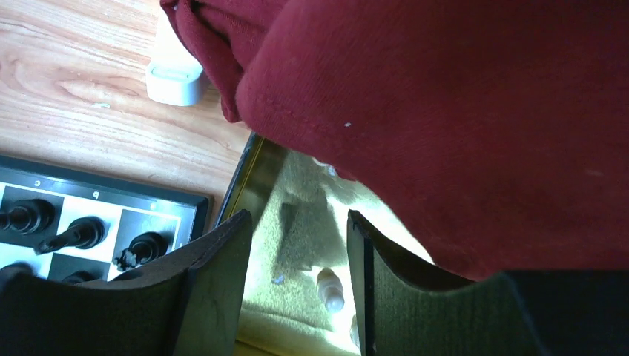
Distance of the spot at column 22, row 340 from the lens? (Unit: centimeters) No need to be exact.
3 cm or so.
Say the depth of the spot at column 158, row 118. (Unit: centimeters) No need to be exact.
It's roughly 20 cm from the lens.
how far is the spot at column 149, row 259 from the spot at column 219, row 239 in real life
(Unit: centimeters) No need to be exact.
It comes to 10 cm.
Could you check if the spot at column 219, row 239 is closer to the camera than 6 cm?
No.
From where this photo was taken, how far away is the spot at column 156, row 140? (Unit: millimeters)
It's 196 mm away.
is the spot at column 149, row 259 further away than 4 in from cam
Yes.
